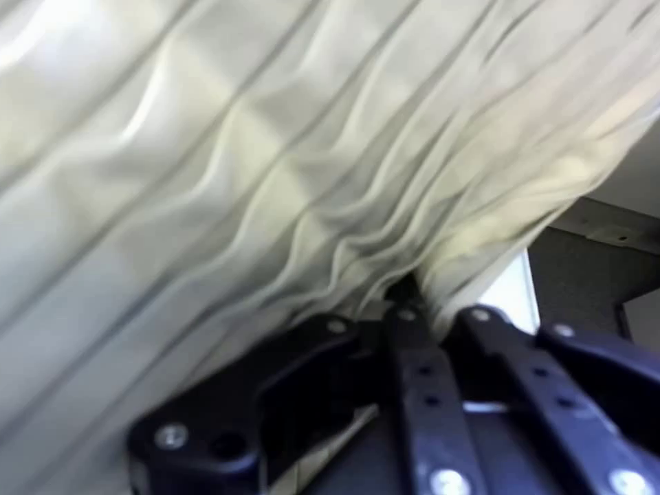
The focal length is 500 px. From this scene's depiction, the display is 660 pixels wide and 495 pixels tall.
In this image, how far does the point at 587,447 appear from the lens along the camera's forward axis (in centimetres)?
7.6

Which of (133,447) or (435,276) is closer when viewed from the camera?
(133,447)

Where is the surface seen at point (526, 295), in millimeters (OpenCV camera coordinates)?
(179, 44, 466)

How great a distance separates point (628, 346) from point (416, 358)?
0.171 feet

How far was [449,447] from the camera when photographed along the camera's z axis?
0.246 ft

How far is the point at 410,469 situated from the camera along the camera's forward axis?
0.07 meters

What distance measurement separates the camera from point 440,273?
138 mm

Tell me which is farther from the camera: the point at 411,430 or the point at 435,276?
the point at 435,276

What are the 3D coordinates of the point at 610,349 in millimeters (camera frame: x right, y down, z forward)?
(62, 23, 114)

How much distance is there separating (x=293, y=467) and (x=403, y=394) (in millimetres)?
35

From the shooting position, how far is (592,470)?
72mm

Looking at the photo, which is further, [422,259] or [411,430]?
[422,259]

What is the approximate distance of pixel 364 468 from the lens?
8.1 cm

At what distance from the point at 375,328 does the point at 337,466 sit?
0.05 metres

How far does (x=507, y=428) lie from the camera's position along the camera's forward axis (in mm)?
92

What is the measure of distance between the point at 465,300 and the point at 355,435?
2.46 inches

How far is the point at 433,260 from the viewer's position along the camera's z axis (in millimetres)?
139

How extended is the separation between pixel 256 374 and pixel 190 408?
0.050ft

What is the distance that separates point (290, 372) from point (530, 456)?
0.05 metres

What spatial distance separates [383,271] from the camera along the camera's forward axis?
134 millimetres

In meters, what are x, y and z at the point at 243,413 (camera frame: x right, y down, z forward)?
(-0.016, 0.030, 0.091)
